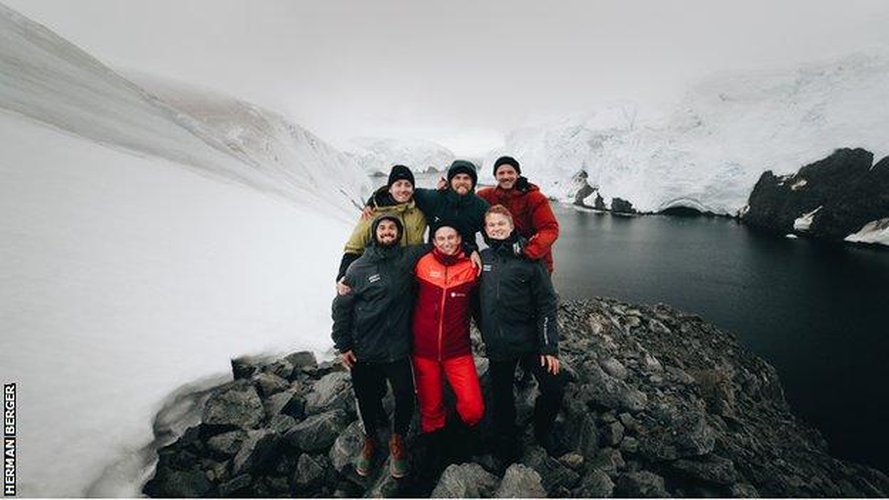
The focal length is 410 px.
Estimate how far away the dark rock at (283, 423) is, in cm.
418.8
